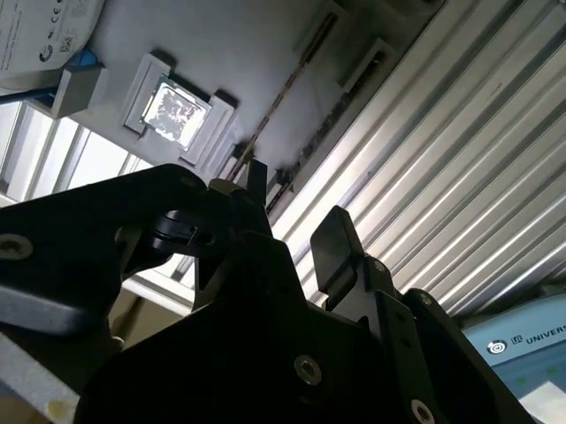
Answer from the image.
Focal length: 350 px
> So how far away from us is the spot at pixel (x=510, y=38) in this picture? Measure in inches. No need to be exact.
9 in.
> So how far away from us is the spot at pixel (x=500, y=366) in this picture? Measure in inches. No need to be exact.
13 in.
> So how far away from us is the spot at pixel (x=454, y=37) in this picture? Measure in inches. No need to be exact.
9 in.
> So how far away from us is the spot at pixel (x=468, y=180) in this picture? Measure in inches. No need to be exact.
11 in.
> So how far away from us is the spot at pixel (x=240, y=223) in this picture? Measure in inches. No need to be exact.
4 in.
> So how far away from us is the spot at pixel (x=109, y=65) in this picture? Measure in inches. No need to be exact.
9 in.
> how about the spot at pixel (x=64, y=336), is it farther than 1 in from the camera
Yes.
